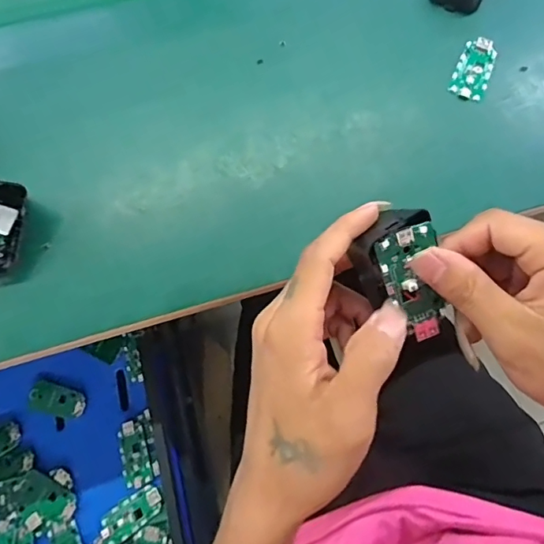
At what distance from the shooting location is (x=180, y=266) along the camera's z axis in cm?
39.2

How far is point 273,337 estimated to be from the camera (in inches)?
9.23

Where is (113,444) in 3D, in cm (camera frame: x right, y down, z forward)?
(-16.8, 17.7, 57.7)

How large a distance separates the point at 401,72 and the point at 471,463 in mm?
381

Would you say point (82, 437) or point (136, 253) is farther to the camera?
point (82, 437)

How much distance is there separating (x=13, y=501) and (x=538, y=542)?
1.672 feet

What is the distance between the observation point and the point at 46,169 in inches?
15.71

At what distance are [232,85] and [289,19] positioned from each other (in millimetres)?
87

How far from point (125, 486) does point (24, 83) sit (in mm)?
415

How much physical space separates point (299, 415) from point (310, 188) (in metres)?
0.218

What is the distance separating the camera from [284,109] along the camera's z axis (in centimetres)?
40.5

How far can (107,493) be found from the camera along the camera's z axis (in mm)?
566

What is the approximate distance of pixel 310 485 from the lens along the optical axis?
230 mm

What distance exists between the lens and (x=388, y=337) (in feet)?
0.749

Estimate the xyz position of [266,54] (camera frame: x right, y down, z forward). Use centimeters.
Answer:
(-0.4, -19.9, 41.4)

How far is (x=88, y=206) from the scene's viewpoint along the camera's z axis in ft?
1.299

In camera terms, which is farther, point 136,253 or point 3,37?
point 3,37

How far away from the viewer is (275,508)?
0.783 ft

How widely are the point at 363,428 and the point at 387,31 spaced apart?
352 millimetres

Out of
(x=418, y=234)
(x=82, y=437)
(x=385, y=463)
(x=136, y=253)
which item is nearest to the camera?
(x=418, y=234)

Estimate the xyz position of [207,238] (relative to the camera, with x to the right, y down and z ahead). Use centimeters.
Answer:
(-5.0, -3.1, 39.5)

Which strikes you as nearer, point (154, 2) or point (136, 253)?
point (136, 253)

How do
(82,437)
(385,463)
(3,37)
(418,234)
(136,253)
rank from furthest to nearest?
(82,437)
(385,463)
(3,37)
(136,253)
(418,234)
